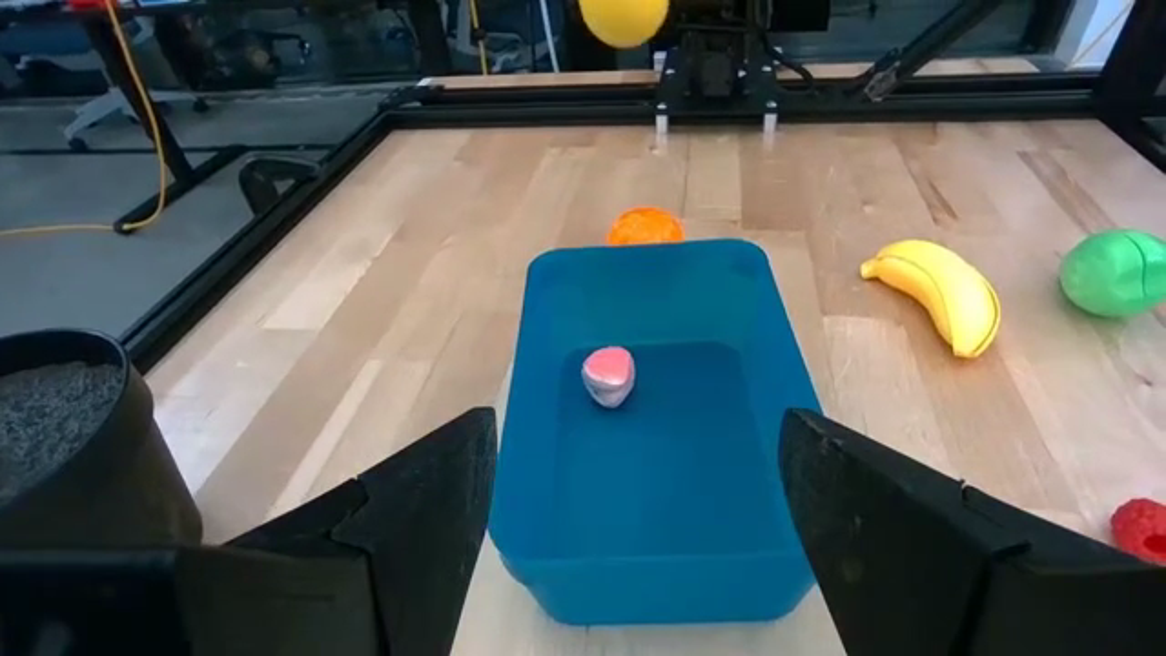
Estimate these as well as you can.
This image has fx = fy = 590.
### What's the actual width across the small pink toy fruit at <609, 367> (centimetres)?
2.7 cm

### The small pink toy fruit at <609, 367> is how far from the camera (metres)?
0.312 m

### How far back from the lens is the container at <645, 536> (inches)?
10.4 in

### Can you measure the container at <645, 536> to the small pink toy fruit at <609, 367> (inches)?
3.5 in

